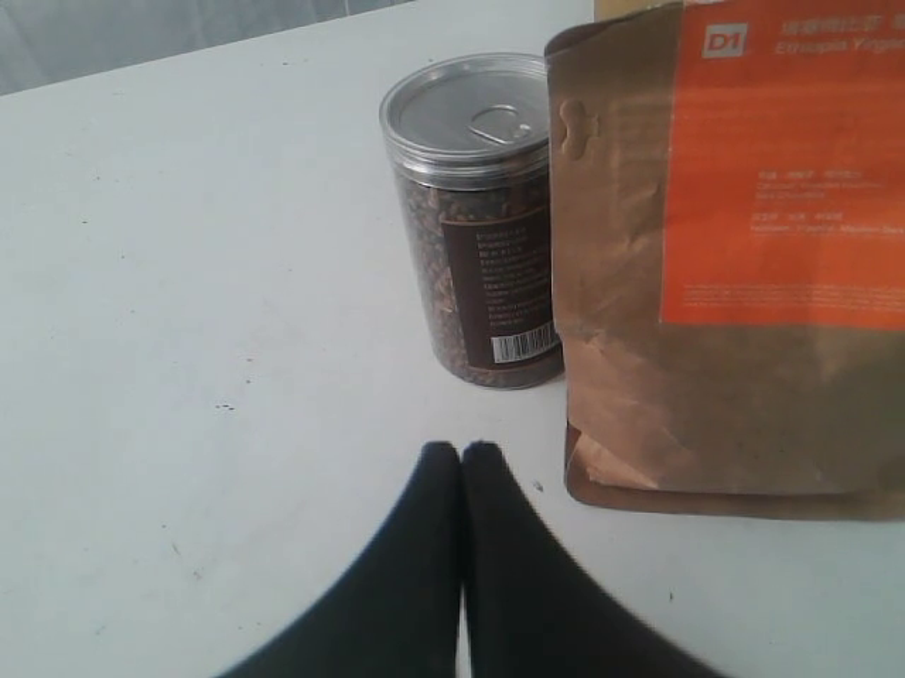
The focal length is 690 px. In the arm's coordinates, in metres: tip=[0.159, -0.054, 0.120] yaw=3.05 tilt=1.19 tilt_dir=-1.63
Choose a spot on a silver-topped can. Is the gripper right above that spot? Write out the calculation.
Silver-topped can: pixel (473, 225)
Where the gripper would land: below the image
Offset right in the image ≈ 0.003 m
Offset up in the image ≈ 0.133 m
Image right, in the arm's axes = (cos(yaw), sin(yaw)) = (cos(3.05), sin(3.05)) = (-0.996, 0.091)
Image up, in the arm's axes = (-sin(yaw), cos(yaw)) = (-0.091, -0.996)
Move = offset right × image right + offset up × image up = 0.003 × (-0.996, 0.091) + 0.133 × (-0.091, -0.996) = (-0.015, -0.132) m
Goal = tip + move = (0.159, -0.054) + (-0.015, -0.132) = (0.144, -0.186) m
Length of the move = √((-0.015)² + (-0.132)²) = 0.133 m
Lined up (within 0.02 m)? 0.133 ≥ 0.02, so no
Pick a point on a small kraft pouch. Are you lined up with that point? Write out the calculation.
Small kraft pouch: pixel (721, 256)
Where the gripper would land: below the image
Offset right in the image ≈ 0.071 m
Offset up in the image ≈ 0.083 m
Image right, in the arm's axes = (cos(yaw), sin(yaw)) = (cos(3.05), sin(3.05)) = (-0.996, 0.091)
Image up, in the arm's axes = (-sin(yaw), cos(yaw)) = (-0.091, -0.996)
Move = offset right × image right + offset up × image up = 0.071 × (-0.996, 0.091) + 0.083 × (-0.091, -0.996) = (-0.078, -0.076) m
Goal = tip + move = (0.159, -0.054) + (-0.078, -0.076) = (0.081, -0.130) m
Length of the move = √((-0.078)² + (-0.076)²) = 0.109 m
Lined up (within 0.02 m)? 0.109 ≥ 0.02, so no
